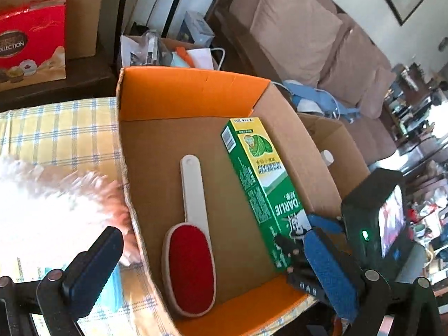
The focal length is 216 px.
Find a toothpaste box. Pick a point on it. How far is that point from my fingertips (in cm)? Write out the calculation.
Where the fingertips would meet: at (209, 226), depth ≈ 13.1 cm
Toothpaste box: at (260, 187), depth ≈ 28.0 cm
Forward = object depth - fingertip depth = 28.0 - 13.1 = 14.9 cm
Right of the fingertips ≈ 6.7 cm
Down from the fingertips ≈ -1.3 cm
Total distance = √(forward² + right² + down²) = √(14.9² + 6.7² + (-1.3)²) = 16.4 cm
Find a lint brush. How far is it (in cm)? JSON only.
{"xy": [192, 250], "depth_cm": 22.4}
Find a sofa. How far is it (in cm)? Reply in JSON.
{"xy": [305, 33], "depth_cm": 75.4}
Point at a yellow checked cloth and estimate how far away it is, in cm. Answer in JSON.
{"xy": [39, 127], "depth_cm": 22.7}
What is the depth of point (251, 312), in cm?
18.5
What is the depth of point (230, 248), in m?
0.263
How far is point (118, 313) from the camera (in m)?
0.177
